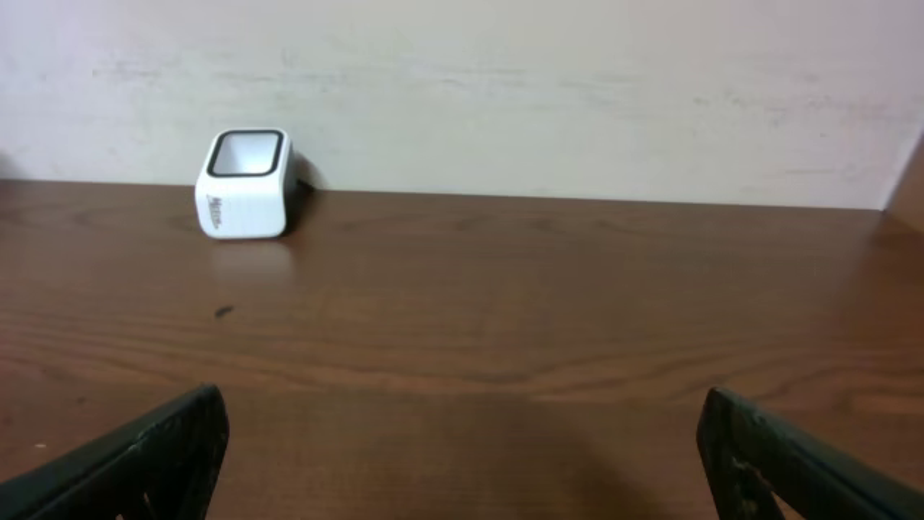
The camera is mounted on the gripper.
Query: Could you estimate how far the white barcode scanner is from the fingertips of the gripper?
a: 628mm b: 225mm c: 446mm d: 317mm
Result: c
